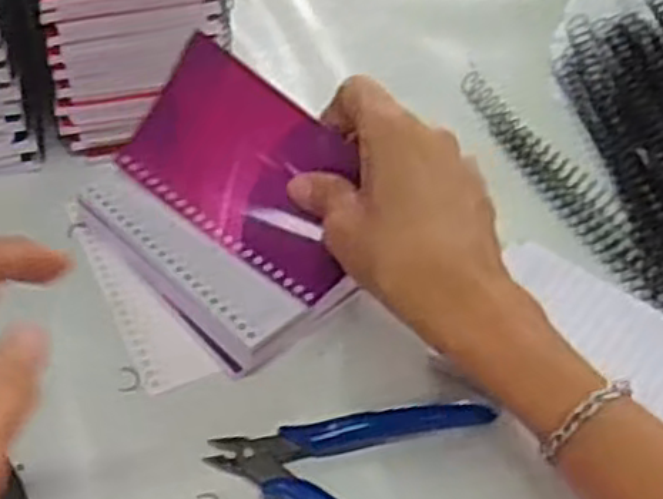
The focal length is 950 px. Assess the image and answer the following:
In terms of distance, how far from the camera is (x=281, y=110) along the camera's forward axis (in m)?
0.452

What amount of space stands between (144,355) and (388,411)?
0.382 feet

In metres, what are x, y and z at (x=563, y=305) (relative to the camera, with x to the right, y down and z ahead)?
(0.108, 0.028, 0.472)

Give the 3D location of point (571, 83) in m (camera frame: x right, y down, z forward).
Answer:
(0.129, -0.089, 0.566)

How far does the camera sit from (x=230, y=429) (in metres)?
0.416

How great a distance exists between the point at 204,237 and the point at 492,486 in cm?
17.6

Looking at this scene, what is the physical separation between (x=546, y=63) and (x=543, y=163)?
8.2cm

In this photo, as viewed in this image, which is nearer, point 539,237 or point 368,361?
point 368,361

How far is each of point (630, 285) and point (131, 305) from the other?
0.787 ft

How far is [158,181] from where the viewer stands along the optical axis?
1.554 feet

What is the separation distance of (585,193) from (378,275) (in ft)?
0.561

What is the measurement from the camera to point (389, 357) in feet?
1.476

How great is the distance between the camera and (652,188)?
0.504m

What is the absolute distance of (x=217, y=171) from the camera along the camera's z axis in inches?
18.19

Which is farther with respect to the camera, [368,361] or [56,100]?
[56,100]

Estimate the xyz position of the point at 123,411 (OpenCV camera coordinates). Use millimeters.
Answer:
(-95, 74, 421)

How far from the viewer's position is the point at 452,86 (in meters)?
0.567

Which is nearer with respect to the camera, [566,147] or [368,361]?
[368,361]

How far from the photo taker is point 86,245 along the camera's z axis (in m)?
0.479

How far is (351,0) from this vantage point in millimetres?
624
